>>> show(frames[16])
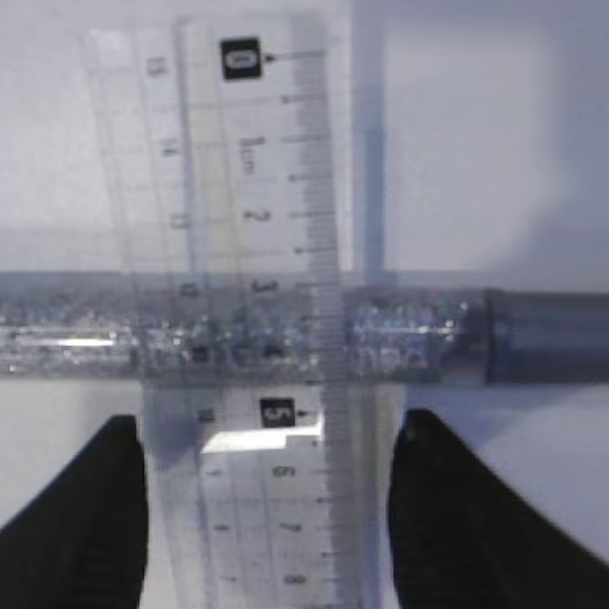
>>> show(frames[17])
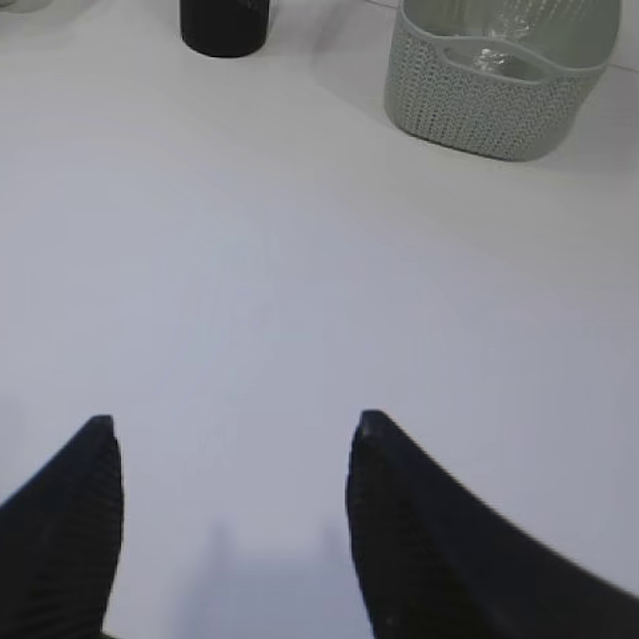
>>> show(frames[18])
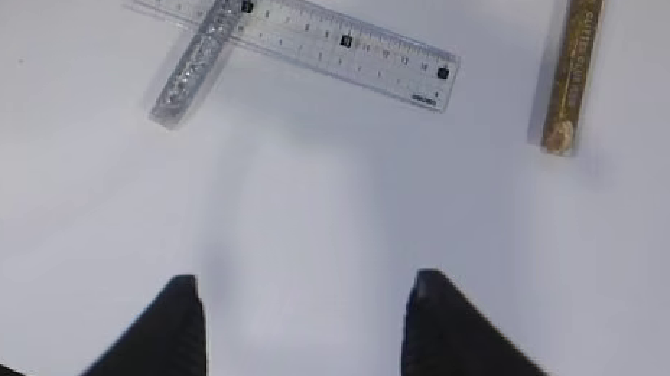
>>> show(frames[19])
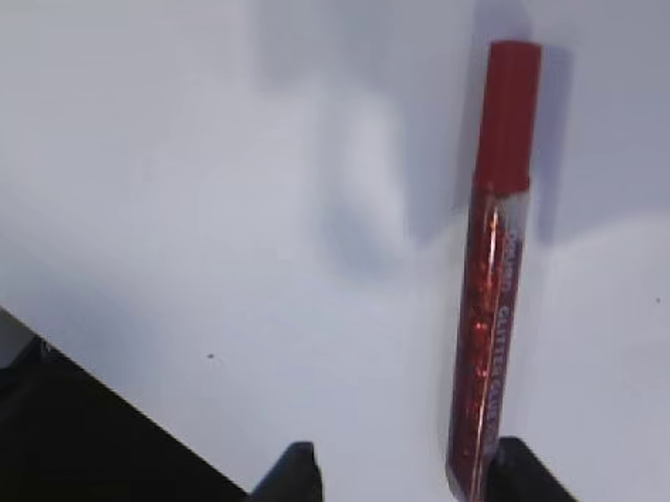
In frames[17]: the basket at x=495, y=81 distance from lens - 45.4 cm.
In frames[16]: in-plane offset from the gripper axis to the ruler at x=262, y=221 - Left 0.0 cm; up 3.2 cm.
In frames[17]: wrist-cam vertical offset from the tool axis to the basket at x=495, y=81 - Up 1.9 cm.
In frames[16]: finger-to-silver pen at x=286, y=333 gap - 1.7 cm.
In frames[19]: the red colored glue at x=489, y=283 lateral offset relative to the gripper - Right 2.4 cm.
